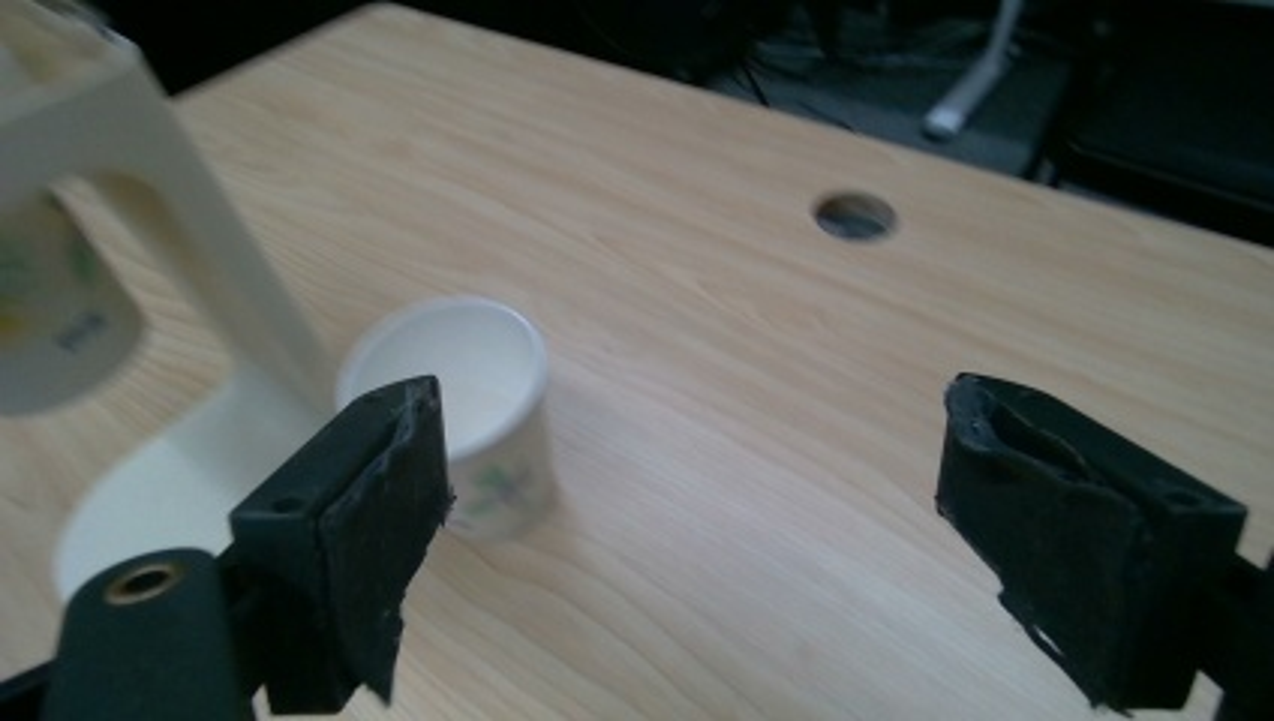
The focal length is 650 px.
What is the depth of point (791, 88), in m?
1.76
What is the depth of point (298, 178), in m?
0.46
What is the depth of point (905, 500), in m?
0.27
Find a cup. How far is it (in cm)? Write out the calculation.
Location: (467, 340)
Edges: (391, 315), (552, 494)
Span in the image = √((552 − 391)² + (494 − 315)²) = 241 px
Real span ≈ 9.6 cm
Distance from the camera = focal length × real span ÷ span in the image = 650 × 9.6 ÷ 241 = 25.9 cm
